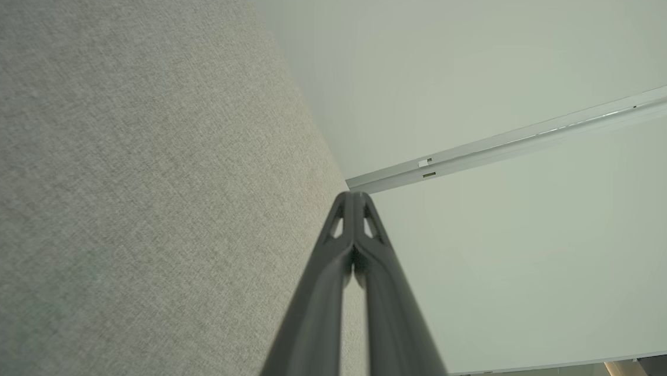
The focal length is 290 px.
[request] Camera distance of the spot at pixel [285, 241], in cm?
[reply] 25.6
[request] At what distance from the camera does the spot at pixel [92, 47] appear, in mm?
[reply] 147
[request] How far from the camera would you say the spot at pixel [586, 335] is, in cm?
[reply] 94.3
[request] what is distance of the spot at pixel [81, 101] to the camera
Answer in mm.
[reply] 138
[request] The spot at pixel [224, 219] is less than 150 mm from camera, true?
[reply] no
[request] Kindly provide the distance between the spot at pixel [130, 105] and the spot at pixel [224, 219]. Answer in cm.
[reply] 8.8
